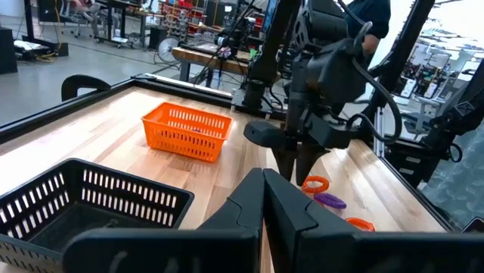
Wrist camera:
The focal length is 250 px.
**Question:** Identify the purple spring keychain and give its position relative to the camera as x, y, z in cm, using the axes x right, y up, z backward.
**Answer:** (13.8, -9.9, -39.8)

